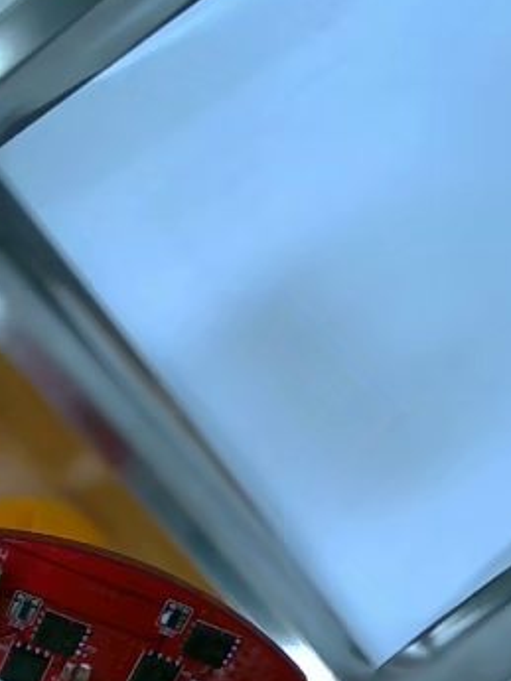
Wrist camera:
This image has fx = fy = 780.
Measure how far the surface at x=302, y=423 and the surface at x=454, y=257 are from each other.
[a] 0.188 metres
[b] 0.115 metres
[c] 0.071 metres
-> c
The surface at x=454, y=257 — depth?
[a] 0.118 metres
[b] 0.247 metres
-> b
Could you work out the distance between the surface at x=454, y=628 and the surface at x=308, y=273?
[a] 0.139 metres
[b] 0.290 metres
-> a
